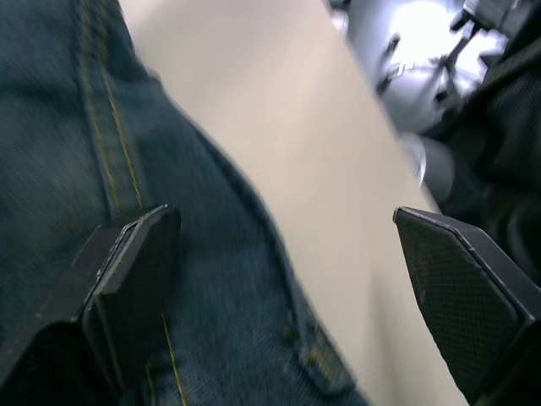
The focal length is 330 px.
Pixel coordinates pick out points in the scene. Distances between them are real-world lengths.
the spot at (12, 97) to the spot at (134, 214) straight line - 6 centimetres.
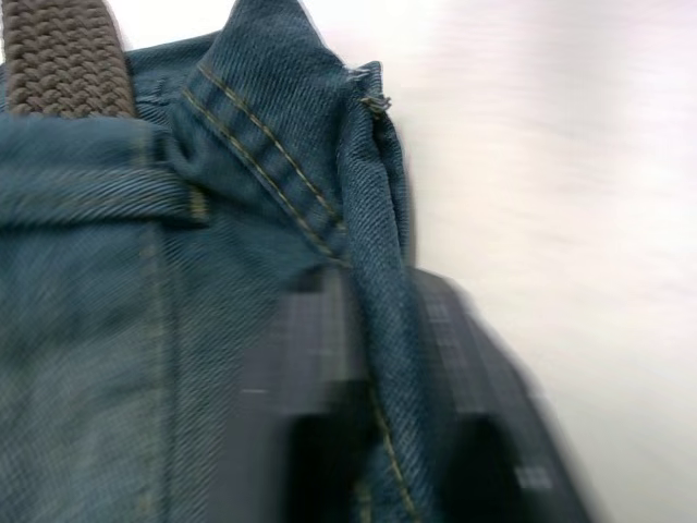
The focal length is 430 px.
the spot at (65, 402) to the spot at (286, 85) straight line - 8 centimetres.
